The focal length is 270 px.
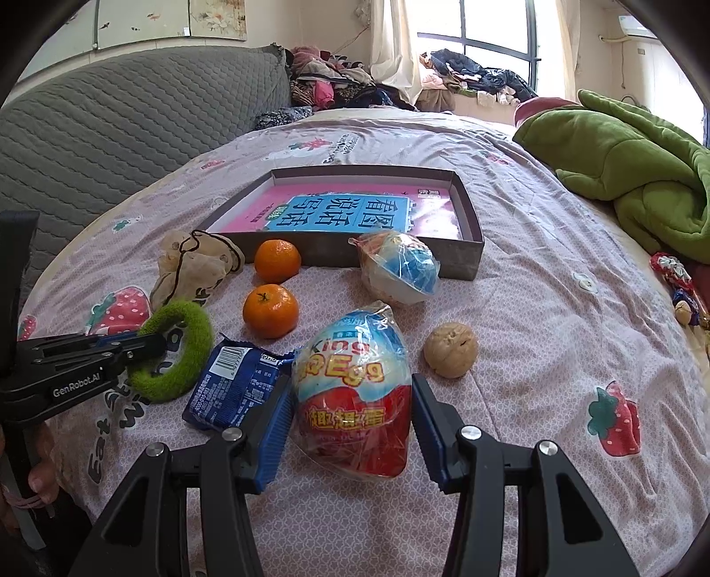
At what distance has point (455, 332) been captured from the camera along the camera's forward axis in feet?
0.50

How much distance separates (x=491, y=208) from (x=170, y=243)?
387 mm

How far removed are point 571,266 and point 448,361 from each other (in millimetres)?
211

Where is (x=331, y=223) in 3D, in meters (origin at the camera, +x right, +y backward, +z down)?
(-0.024, -0.294, -0.098)

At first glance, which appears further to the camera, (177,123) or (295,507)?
(177,123)

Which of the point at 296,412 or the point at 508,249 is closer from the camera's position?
the point at 296,412

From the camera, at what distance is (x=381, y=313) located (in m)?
0.13

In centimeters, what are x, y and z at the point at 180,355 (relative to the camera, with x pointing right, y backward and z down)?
(-13.2, -17.8, 3.4)

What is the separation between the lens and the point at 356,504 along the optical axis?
109mm

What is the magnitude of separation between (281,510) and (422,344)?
12.7 cm

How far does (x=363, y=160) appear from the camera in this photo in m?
0.49

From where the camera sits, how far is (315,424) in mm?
93

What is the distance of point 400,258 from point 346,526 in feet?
0.51

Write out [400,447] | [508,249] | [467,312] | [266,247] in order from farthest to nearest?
[508,249] → [266,247] → [467,312] → [400,447]

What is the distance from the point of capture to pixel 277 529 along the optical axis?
97 mm

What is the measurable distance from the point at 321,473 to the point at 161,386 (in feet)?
0.40

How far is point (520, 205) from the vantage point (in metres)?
0.33

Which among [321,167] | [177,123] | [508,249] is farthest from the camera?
[177,123]

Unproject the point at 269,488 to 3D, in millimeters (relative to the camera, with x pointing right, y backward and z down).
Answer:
(-43, -114, 91)

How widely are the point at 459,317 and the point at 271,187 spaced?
1.240 feet

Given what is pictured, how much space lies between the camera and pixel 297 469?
0.12 metres

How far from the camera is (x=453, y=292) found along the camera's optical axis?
209mm

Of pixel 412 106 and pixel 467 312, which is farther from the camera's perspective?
pixel 412 106
